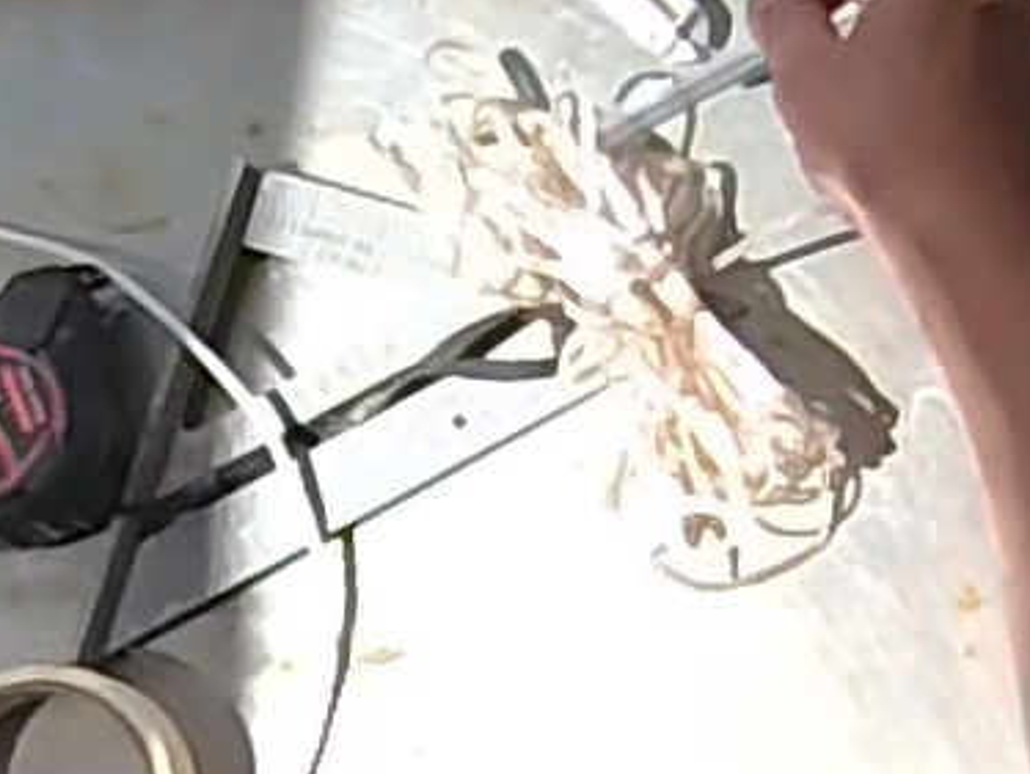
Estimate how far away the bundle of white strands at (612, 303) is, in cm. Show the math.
Opposite edges: (474, 87), (801, 567)
True size: about 19.2 cm
Apparent size = sqrt((801 - 474)^2 + (567 - 87)^2) = 581 px
Focal length: about 1770 px
Distance from the camera = focal length * true size / apparent size = 1770 * 19.2 / 581 = 58.5 cm
